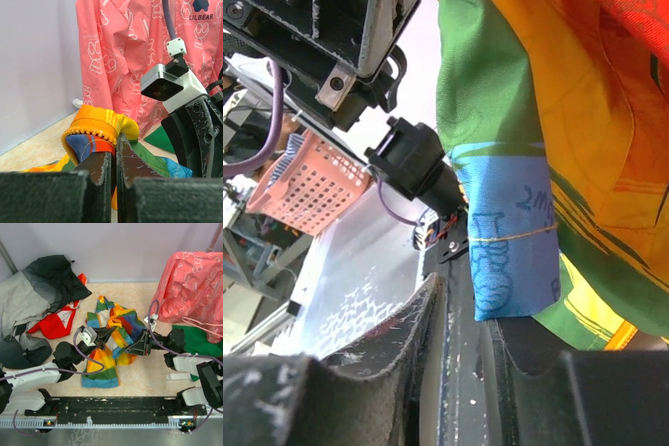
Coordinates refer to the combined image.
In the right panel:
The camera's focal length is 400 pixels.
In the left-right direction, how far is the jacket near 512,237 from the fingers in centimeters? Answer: right 1.4 cm
